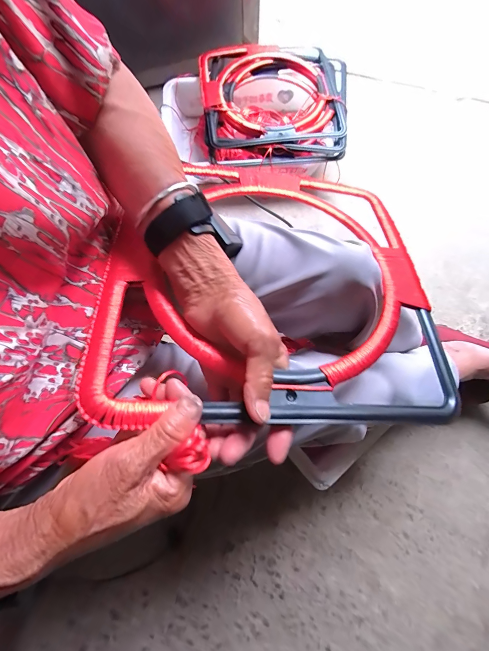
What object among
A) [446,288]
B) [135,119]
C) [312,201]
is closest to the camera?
[135,119]

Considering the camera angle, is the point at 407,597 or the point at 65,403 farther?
the point at 407,597

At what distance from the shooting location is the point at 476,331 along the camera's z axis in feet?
2.310

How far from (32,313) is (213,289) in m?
0.129

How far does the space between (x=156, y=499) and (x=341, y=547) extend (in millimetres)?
546

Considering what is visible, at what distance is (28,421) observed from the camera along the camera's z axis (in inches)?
9.29

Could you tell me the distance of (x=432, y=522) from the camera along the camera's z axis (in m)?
0.597

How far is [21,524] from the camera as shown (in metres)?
0.198

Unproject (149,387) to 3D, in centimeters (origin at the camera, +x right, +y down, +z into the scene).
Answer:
(-7.5, 4.8, 24.5)

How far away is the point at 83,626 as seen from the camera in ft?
1.870

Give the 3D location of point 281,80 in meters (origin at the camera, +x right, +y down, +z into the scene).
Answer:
(0.104, -0.687, 0.824)

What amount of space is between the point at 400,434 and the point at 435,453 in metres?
0.076

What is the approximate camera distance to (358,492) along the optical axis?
611 mm

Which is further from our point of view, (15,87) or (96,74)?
(96,74)

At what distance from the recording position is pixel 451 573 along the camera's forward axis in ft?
1.905

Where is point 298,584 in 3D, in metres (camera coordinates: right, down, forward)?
(0.099, 0.474, 0.581)

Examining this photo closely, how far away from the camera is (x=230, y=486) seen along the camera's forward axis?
2.021ft

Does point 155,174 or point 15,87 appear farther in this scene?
point 155,174

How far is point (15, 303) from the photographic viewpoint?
0.206 metres

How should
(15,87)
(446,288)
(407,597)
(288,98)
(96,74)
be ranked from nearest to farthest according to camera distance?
(15,87) < (96,74) < (407,597) < (446,288) < (288,98)

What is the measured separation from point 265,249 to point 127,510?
24.6 centimetres

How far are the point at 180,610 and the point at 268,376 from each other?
1.963 feet

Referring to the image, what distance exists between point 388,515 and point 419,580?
4.54 inches
